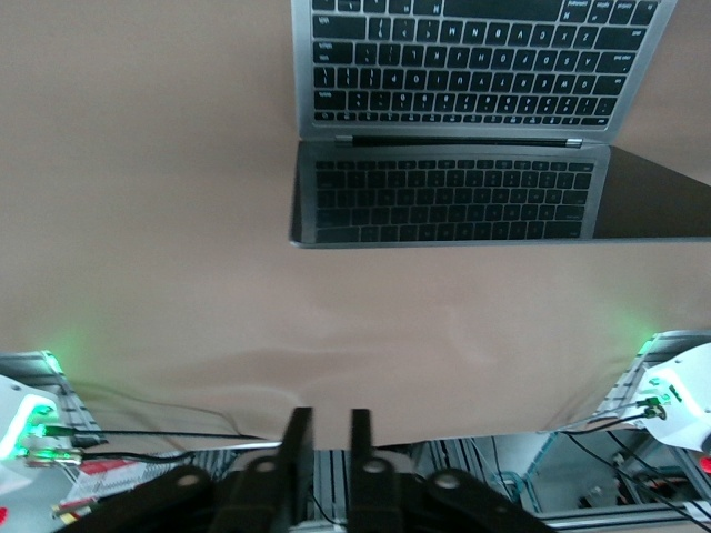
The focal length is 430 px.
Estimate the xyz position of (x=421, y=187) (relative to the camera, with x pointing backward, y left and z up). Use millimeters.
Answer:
(-317, -46, 62)

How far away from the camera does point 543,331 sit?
1.935 feet

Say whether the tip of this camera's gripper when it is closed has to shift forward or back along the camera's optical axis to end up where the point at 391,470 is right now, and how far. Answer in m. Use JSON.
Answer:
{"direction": "back", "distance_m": 0.047}

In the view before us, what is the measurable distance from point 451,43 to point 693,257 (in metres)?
0.423

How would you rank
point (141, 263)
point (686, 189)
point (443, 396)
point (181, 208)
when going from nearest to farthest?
point (686, 189) → point (181, 208) → point (141, 263) → point (443, 396)

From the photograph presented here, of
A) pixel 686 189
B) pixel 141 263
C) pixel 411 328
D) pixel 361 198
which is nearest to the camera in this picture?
pixel 361 198

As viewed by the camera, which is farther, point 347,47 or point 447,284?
point 447,284

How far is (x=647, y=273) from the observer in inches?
21.22

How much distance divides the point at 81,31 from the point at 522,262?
0.471 m

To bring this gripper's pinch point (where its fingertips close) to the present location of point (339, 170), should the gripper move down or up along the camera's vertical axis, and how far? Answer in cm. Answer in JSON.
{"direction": "up", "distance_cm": 14.0}

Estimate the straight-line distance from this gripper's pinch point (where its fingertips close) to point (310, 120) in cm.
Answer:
28.3

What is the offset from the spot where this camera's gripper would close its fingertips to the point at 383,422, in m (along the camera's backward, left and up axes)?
(-0.532, -0.051, -0.183)

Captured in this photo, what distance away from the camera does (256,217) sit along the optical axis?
430 millimetres

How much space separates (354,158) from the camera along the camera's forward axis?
360mm

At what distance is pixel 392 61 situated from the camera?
1.132 feet

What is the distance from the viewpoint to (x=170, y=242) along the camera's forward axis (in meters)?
0.440

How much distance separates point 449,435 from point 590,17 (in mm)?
638

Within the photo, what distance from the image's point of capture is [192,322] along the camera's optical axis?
0.513 m

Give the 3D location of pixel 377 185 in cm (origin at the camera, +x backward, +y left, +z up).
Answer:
(-31.2, -1.3, 6.2)

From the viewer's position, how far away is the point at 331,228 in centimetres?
24.3

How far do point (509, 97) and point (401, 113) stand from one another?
9.5cm

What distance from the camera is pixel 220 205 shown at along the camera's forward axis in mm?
419

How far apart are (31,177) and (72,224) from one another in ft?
0.176

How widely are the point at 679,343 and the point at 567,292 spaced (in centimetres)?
25.7

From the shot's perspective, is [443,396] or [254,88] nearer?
[254,88]

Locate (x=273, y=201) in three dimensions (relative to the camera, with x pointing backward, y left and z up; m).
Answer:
(-0.421, 0.083, 0.068)
